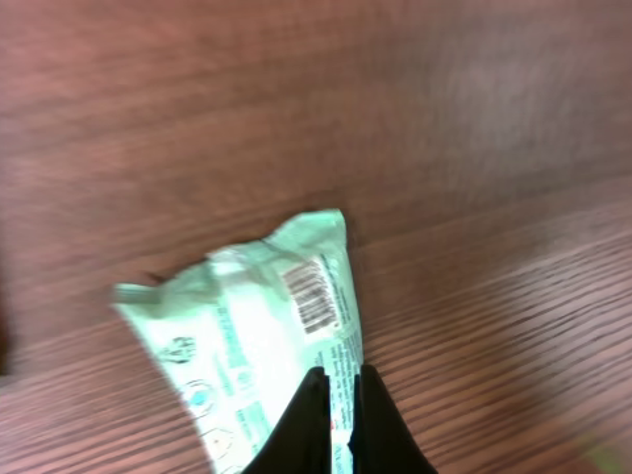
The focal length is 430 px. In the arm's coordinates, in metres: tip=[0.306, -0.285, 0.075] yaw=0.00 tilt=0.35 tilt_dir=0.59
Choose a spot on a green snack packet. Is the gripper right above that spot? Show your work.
Green snack packet: at (248, 321)
Going straight down, the gripper lands at: (290, 286)
Error right in the picture ≈ -0.016 m
Error up in the picture ≈ -0.011 m
Picture right, in the arm's axes = (cos(yaw), sin(yaw)) = (cos(0.00), sin(0.00)) = (1.000, 0.000)
Picture up, in the arm's axes = (-sin(yaw), cos(yaw)) = (0.000, 1.000)
Move = error right × picture right + error up × picture up = -0.016 × (1.000, 0.000) + (-0.011) × (0.000, 1.000) = (-0.016, -0.011) m
Target = tip + move = (0.306, -0.285) + (-0.016, -0.011) = (0.290, -0.296) m
Length of the move = √((-0.016)² + (-0.011)²) = 0.019 m
Lined up (within 0.02 m)? 0.019 < 0.02, so yes
